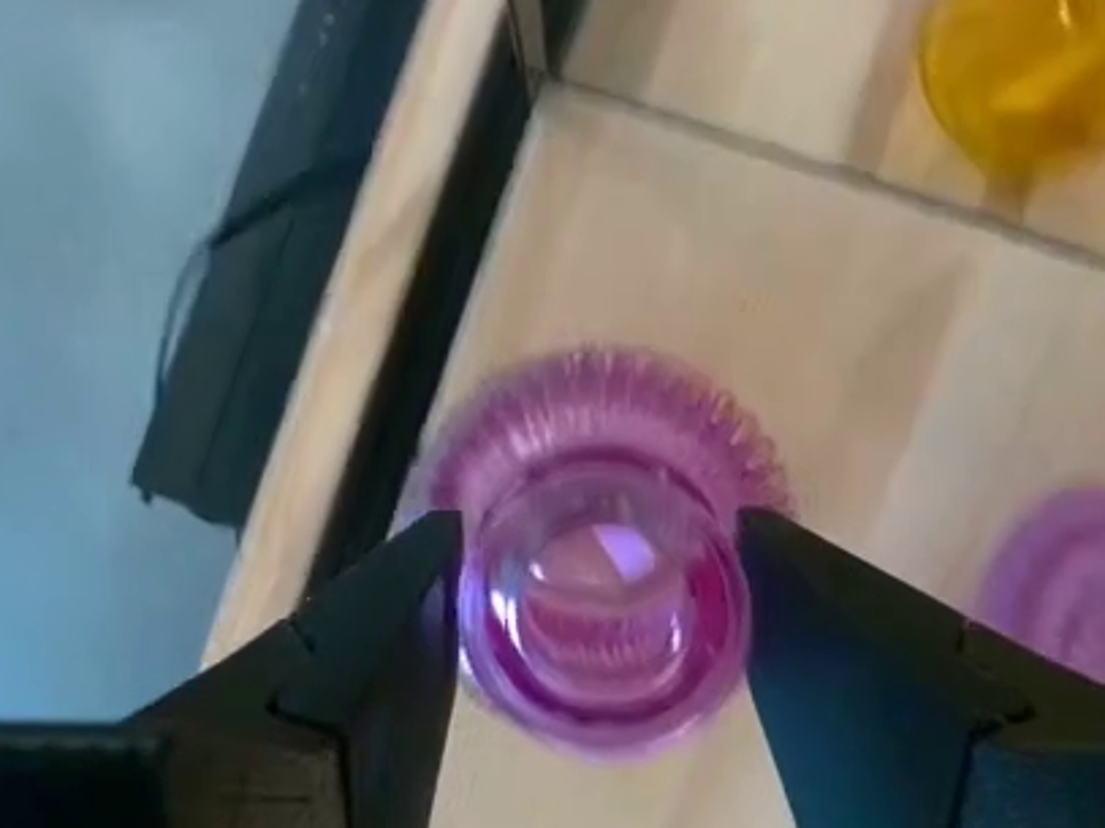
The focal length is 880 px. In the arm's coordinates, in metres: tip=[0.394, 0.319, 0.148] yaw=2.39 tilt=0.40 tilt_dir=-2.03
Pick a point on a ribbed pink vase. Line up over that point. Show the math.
Ribbed pink vase: at (593, 661)
Going straight down, the gripper lands at: (611, 552)
Error right in the image ≈ -0.001 m
Error up in the image ≈ -0.009 m
Image right, in the arm's axes = (cos(yaw), sin(yaw)) = (cos(2.39), sin(2.39)) = (-0.731, 0.683)
Image up, in the arm's axes = (-sin(yaw), cos(yaw)) = (-0.683, -0.731)
Move = error right × image right + error up × image up = -0.001 × (-0.731, 0.683) + (-0.009) × (-0.683, -0.731) = (0.007, 0.006) m
Target = tip + move = (0.394, 0.319) + (0.007, 0.006) = (0.401, 0.325) m
Length of the move = √(0.007² + 0.006²) = 0.009 m
Lined up before moving (within 0.02 m)? 0.009 < 0.02, so yes
